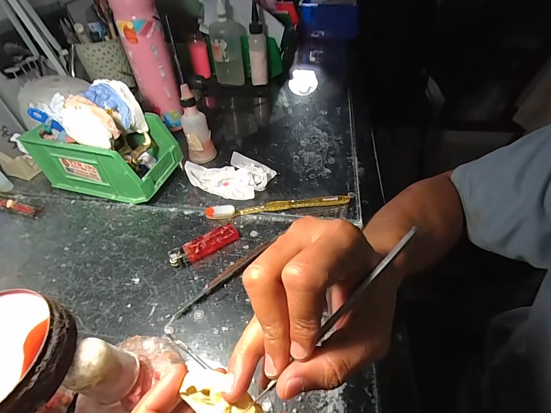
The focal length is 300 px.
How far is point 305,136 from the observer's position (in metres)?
0.515

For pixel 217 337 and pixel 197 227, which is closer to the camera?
pixel 217 337

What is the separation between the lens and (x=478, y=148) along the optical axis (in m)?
1.679

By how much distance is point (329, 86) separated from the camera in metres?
0.846

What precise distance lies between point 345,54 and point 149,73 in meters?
0.589

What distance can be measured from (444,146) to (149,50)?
1.623 meters

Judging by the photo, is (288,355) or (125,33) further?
(125,33)

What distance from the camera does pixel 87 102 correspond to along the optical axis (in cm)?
35.0

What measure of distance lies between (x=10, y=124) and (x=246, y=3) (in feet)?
1.515

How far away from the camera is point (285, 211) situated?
391 millimetres

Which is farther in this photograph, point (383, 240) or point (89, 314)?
point (89, 314)

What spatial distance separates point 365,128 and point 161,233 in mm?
1097

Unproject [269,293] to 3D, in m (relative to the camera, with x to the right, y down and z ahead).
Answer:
(-0.003, 0.046, 0.155)

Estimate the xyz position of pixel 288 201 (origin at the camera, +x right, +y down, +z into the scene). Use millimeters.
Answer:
(17, -6, 386)

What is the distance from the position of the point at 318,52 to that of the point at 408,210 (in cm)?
77.6

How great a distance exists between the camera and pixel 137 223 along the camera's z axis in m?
0.387

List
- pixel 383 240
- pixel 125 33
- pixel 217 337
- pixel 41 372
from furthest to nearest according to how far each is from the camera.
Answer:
pixel 125 33 → pixel 217 337 → pixel 383 240 → pixel 41 372

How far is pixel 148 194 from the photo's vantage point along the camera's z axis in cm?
39.3

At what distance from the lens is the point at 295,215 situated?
0.388 metres

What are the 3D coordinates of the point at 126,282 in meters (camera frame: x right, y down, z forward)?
(-0.165, 0.084, 0.329)

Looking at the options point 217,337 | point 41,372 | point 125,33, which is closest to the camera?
point 41,372

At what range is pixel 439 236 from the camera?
305 millimetres

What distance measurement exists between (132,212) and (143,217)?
0.018m
